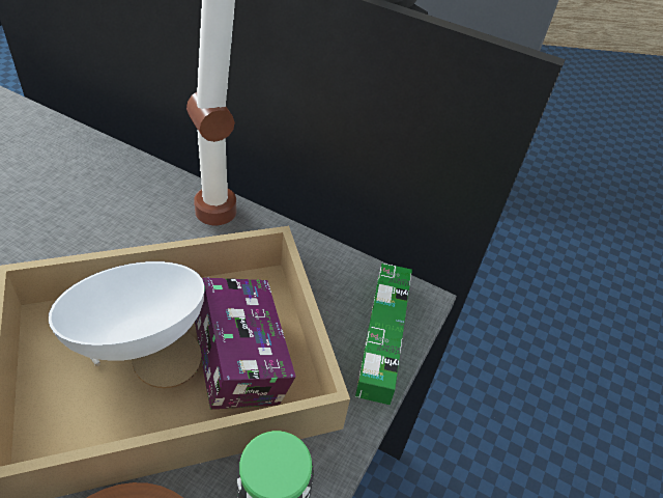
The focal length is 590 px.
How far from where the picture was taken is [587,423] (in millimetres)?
1633

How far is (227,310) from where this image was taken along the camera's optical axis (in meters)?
0.76

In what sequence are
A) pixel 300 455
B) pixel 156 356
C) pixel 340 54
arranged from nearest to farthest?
pixel 300 455 → pixel 156 356 → pixel 340 54

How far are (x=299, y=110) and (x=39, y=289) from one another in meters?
0.47

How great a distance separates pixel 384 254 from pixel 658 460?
1.08 meters

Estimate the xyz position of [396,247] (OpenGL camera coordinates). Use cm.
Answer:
(11.5, 0.3, -104.4)

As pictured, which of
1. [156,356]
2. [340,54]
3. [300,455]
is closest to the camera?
[300,455]

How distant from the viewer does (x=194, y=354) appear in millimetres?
764

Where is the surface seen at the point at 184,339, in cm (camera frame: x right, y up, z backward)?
(-19.2, -11.9, -77.5)

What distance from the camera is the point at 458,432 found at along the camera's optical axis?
157.8cm

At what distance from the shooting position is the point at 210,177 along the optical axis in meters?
0.92

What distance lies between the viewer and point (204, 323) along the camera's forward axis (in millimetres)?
765

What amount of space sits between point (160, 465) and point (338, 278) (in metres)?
0.38

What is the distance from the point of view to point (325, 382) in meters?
0.75

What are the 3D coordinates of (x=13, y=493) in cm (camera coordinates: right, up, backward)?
(-33.8, -26.0, -62.8)

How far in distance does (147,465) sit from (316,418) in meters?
0.20

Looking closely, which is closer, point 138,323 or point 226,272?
point 138,323

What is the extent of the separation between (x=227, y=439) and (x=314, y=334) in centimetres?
17.4

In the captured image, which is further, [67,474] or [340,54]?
[340,54]

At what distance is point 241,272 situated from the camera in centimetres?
91.4

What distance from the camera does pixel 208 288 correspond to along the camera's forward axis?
0.78m

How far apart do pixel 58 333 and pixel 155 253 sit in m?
0.19

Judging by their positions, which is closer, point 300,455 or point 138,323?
point 300,455
